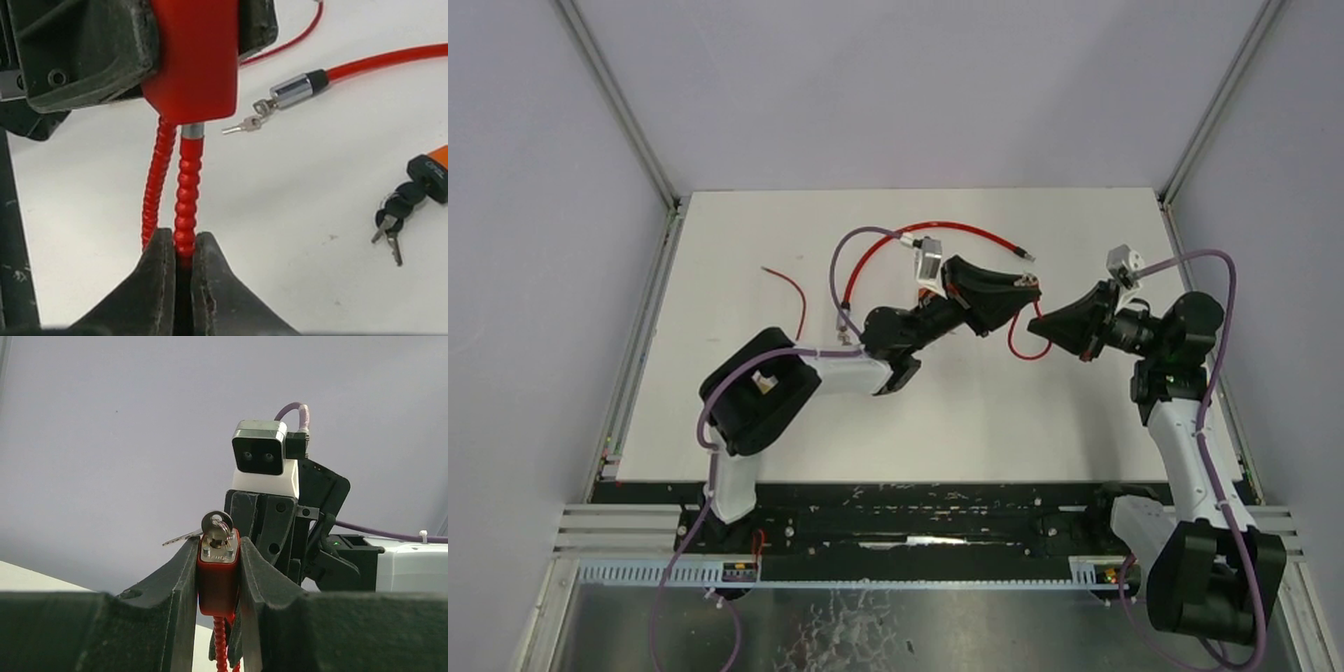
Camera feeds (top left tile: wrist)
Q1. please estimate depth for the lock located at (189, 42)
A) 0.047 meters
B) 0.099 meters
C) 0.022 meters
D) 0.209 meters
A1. B)

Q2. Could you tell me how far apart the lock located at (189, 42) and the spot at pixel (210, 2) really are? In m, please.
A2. 0.008 meters.

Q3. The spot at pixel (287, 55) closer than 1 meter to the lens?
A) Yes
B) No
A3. A)

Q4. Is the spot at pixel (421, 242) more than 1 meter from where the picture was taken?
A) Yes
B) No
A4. B)

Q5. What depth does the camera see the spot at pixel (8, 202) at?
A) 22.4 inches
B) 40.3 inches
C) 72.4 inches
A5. A)

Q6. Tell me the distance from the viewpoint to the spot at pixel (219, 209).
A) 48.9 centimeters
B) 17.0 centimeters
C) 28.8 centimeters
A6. A)

